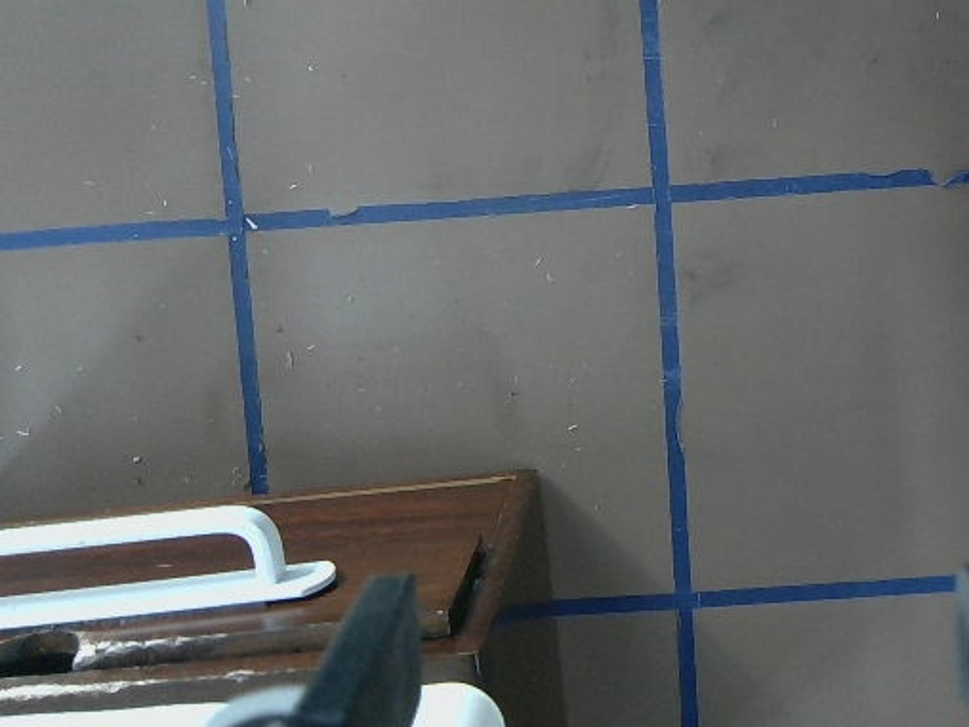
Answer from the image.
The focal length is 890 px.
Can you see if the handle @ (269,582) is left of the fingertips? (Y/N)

Y

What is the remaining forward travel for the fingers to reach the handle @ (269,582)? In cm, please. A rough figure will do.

21 cm in the pointing direction.

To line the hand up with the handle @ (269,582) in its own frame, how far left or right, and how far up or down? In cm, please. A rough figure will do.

Shift 16 cm to the left and 10 cm down.

